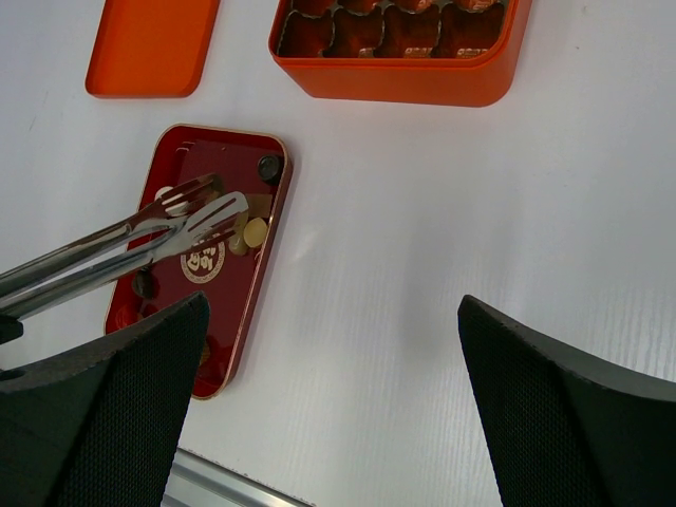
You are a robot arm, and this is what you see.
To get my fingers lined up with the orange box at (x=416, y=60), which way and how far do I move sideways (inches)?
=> Right 2.1 in
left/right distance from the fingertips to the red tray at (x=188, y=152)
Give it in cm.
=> Left 15.5 cm
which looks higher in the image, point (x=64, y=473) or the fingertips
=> The fingertips
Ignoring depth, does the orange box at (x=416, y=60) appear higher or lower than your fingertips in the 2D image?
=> Higher
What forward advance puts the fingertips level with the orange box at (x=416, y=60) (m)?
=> 0.192 m
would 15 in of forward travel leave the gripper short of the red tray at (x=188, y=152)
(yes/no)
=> No
